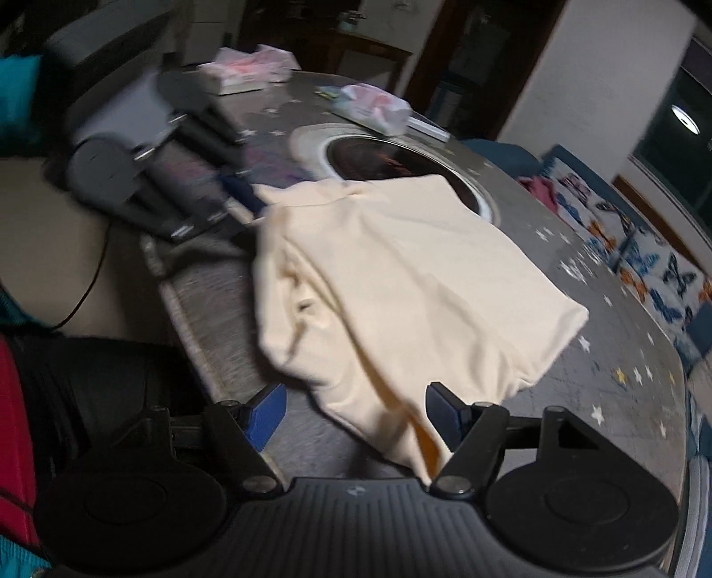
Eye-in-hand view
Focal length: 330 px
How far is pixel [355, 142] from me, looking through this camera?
Approx. 47 centimetres.

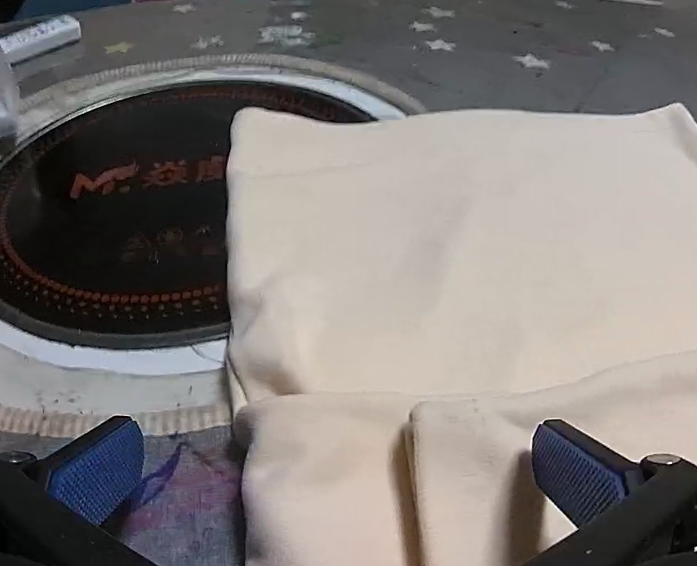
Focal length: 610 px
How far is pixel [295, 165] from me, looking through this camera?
Approx. 29 centimetres.

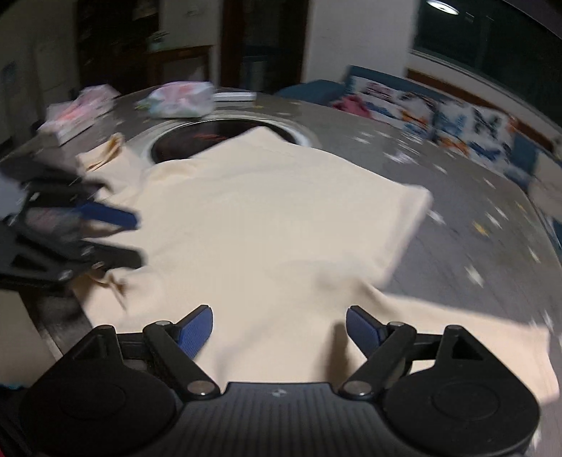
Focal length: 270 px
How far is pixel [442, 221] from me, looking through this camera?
Approx. 28 centimetres.

